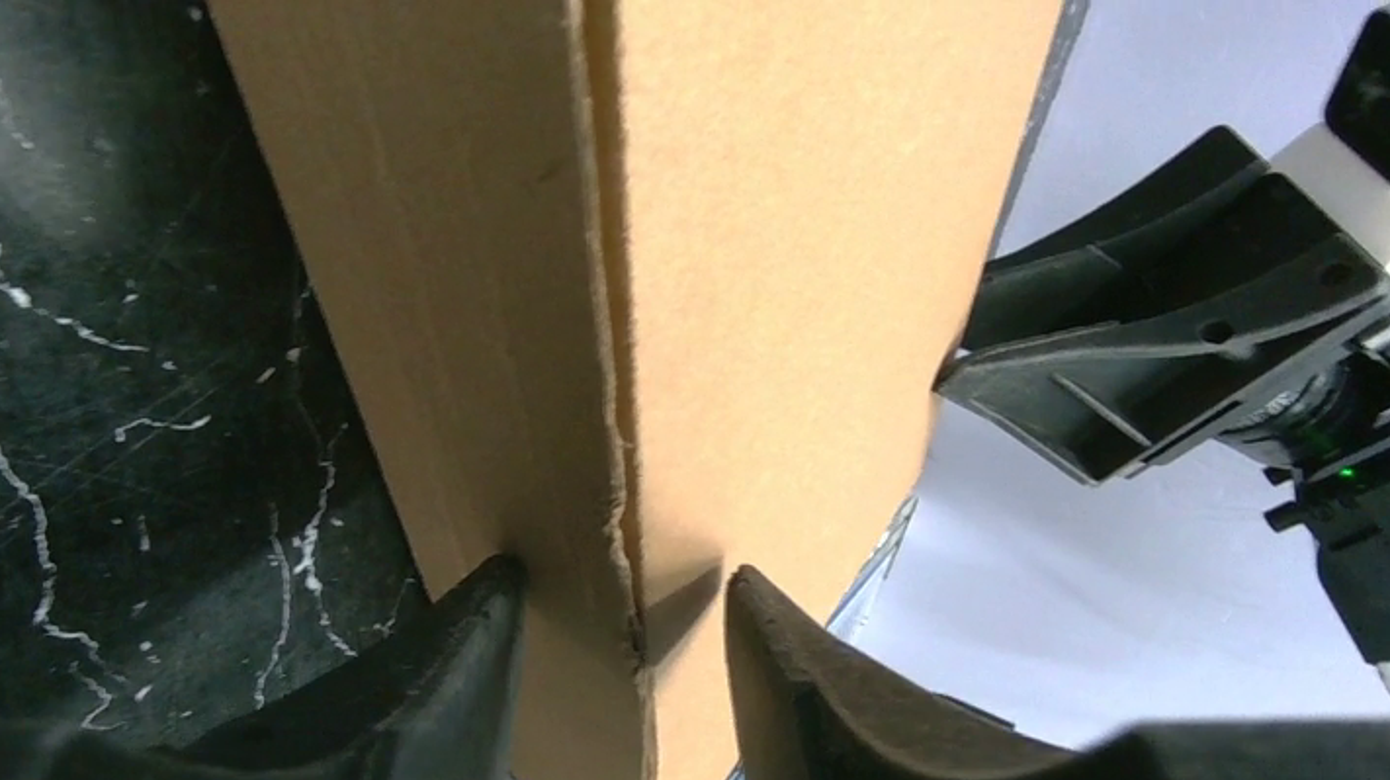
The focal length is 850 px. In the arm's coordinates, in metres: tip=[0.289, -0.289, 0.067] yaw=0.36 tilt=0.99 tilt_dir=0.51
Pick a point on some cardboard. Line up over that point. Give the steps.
Cardboard: at (642, 204)
Where the gripper would land: (622, 577)
Offset right in the image ≈ -0.010 m, ignoring height (the point only appears right of the landing spot because of the viewpoint)
Offset up in the image ≈ 0.076 m
Image right, in the arm's axes = (cos(yaw), sin(yaw)) = (cos(0.36), sin(0.36)) = (0.936, 0.352)
Image up, in the arm's axes = (-sin(yaw), cos(yaw)) = (-0.352, 0.936)
Move = offset right · image right + offset up · image up = -0.010 · (0.936, 0.352) + 0.076 · (-0.352, 0.936) = (-0.036, 0.068) m
Goal = tip + move = (0.289, -0.289) + (-0.036, 0.068) = (0.253, -0.221) m
Length of the move = √((-0.036)² + 0.068²) = 0.077 m
Lined up to begin with (within 0.02 m)? 0.077 ≥ 0.02, so no
